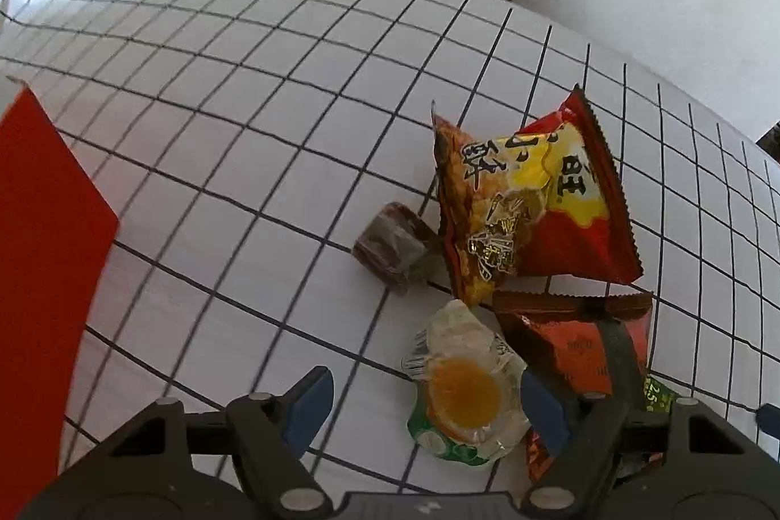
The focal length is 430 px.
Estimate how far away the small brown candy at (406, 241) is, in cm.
16.7
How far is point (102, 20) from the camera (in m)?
0.204
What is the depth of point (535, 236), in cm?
15.9
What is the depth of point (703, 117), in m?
0.282
